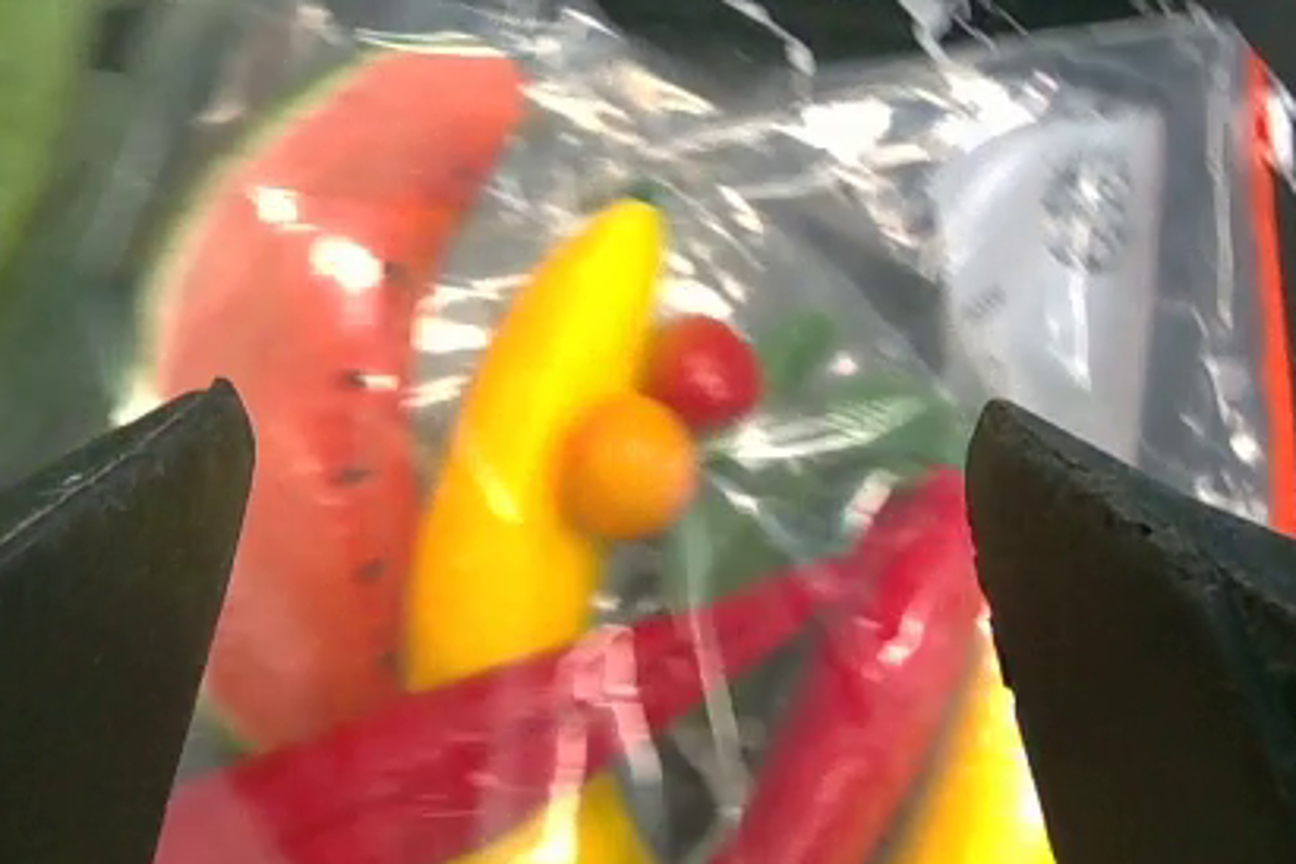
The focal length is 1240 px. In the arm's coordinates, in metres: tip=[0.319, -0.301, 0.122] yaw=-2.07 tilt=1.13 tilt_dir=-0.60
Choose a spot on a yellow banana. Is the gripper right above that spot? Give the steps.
Yellow banana: at (528, 455)
Where the gripper would land: (519, 476)
Offset right in the picture ≈ 0.001 m
Offset up in the picture ≈ 0.004 m
Picture right, in the arm's axes = (cos(yaw), sin(yaw)) = (cos(-2.07), sin(-2.07)) = (-0.479, -0.878)
Picture up, in the arm's axes = (-sin(yaw), cos(yaw)) = (0.878, -0.479)
Move = offset right × picture right + offset up × picture up = 0.001 × (-0.479, -0.878) + 0.004 × (0.878, -0.479) = (0.003, -0.003) m
New position = tip + move = (0.319, -0.301) + (0.003, -0.003) = (0.322, -0.304) m
Length of the move = √(0.003² + (-0.003)²) = 0.004 m
Lined up (within 0.02 m)? 0.004 < 0.02, so yes
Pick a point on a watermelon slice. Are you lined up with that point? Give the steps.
Watermelon slice: at (307, 361)
Where the gripper would land: (519, 476)
Offset right in the picture ≈ -0.039 m
Offset up in the picture ≈ 0.019 m
Picture right, in the arm's axes = (cos(yaw), sin(yaw)) = (cos(-2.07), sin(-2.07)) = (-0.479, -0.878)
Picture up, in the arm's axes = (-sin(yaw), cos(yaw)) = (0.878, -0.479)
Move = offset right × picture right + offset up × picture up = -0.039 × (-0.479, -0.878) + 0.019 × (0.878, -0.479) = (0.035, 0.025) m
New position = tip + move = (0.319, -0.301) + (0.035, 0.025) = (0.354, -0.276) m
Length of the move = √(0.035² + 0.025²) = 0.043 m
Lined up (within 0.02 m)? 0.043 ≥ 0.02, so no
